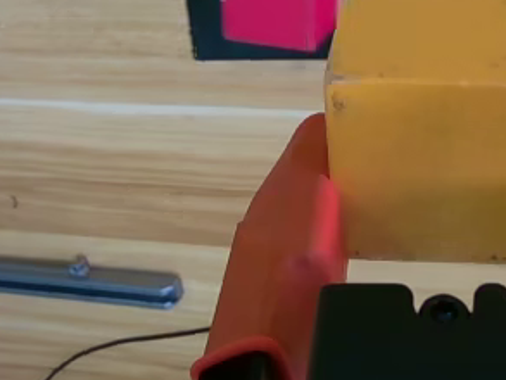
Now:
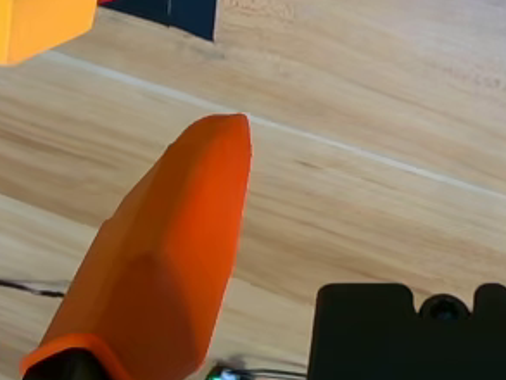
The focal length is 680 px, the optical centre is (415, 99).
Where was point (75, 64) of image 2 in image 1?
[268, 114]
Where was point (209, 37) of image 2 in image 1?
hidden
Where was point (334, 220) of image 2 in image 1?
out of view
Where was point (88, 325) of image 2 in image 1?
on the gripper
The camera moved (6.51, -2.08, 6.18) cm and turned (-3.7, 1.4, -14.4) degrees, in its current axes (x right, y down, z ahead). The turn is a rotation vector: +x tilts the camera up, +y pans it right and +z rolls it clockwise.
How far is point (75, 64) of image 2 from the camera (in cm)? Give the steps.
In image 1: (268, 114)
Lens distortion: small
With the camera's turn undone = (268, 114) rotated by (3.7, -1.4, 14.4) degrees = (257, 31)
Disparity in x = 257 - 75 = 182 px
Pixels from centre = 257 - 415 = -158 px
Depth = (focal length × move right - pixels from centre × move ahead) / disparity = (680 × 6.51 - (-158) × 6.18) / 182 = (4426.8 - (-976.44)) / 182 = 5403.24 / 182 = 29.7 cm
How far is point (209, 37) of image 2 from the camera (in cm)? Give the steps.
In image 1: hidden, so can't triangulate
Estimated depth ≈ 27.0 cm
